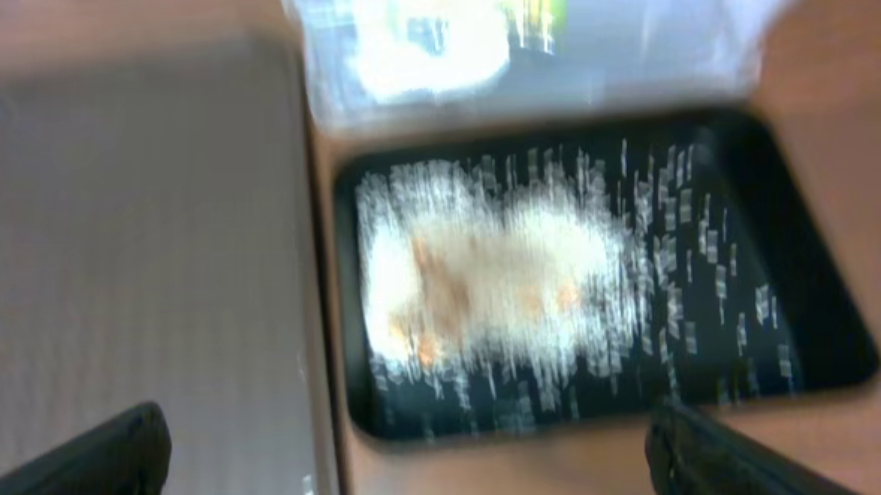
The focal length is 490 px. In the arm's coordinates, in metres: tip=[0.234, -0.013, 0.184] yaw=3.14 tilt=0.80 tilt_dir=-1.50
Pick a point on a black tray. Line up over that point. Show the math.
Black tray: at (815, 355)
Going straight down, the gripper lands at: (425, 451)
Error right in the image ≈ 0.225 m
Error up in the image ≈ 0.052 m
Image right, in the arm's axes = (cos(yaw), sin(yaw)) = (cos(3.14), sin(3.14)) = (-1.000, 0.002)
Image up, in the arm's axes = (-sin(yaw), cos(yaw)) = (-0.002, -1.000)
Move = error right × image right + error up × image up = 0.225 × (-1.000, 0.002) + 0.052 × (-0.002, -1.000) = (-0.225, -0.052) m
Goal = tip + move = (0.234, -0.013) + (-0.225, -0.052) = (0.009, -0.065) m
Distance to move = √((-0.225)² + (-0.052)²) = 0.231 m
Lined up to begin with (within 0.02 m)? 0.231 ≥ 0.02, so no
